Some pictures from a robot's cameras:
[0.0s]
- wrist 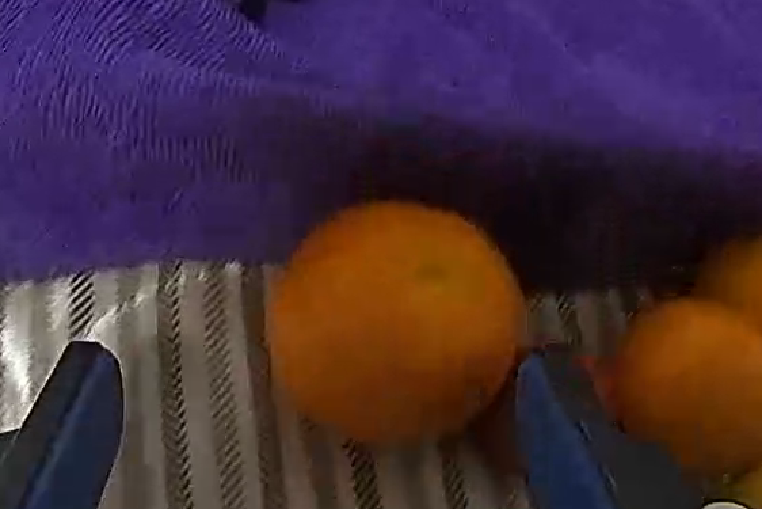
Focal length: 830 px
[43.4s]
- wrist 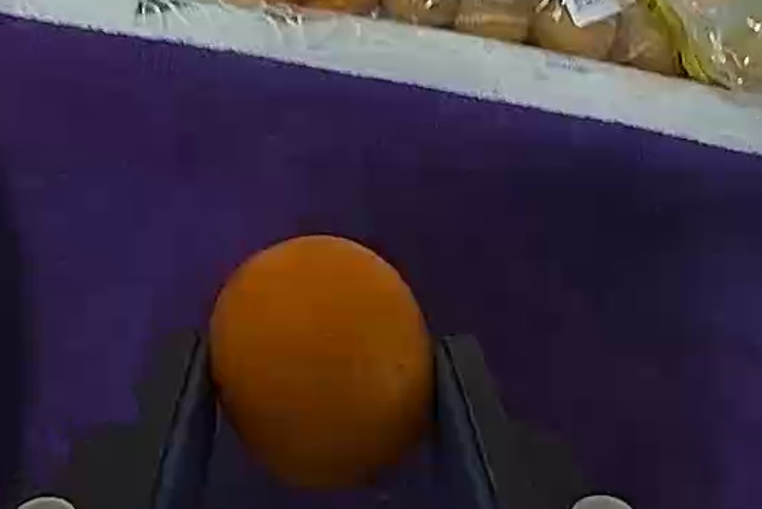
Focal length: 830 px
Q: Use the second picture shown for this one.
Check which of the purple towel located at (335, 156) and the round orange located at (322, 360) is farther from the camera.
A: The farther one is the purple towel.
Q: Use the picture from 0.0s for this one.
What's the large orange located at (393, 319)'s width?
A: It's about 0.040 m across.
